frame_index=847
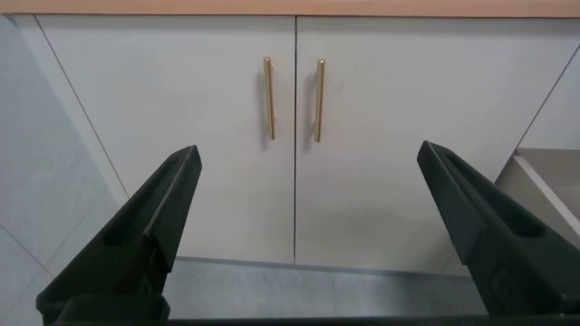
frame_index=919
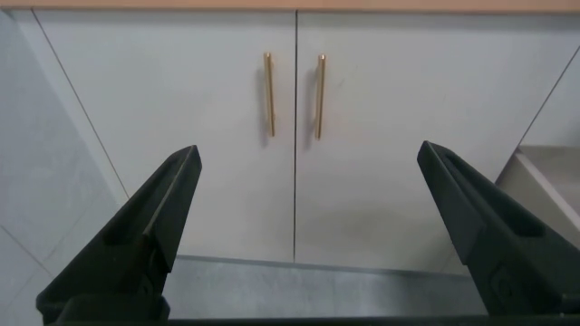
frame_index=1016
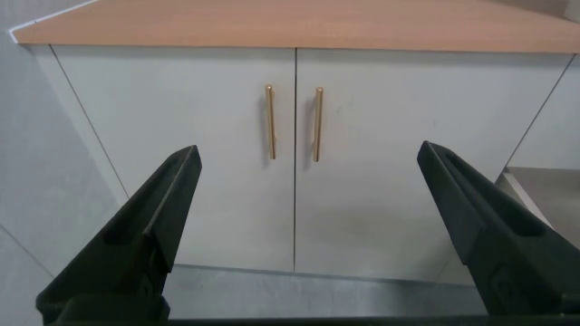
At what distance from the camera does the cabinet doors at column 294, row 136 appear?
21.3 inches
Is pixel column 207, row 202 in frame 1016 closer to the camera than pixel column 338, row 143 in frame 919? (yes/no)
no
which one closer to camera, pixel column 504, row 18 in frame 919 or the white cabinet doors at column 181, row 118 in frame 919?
pixel column 504, row 18 in frame 919
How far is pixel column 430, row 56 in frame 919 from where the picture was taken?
16.7 inches
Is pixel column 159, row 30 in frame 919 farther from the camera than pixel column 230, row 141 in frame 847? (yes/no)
no
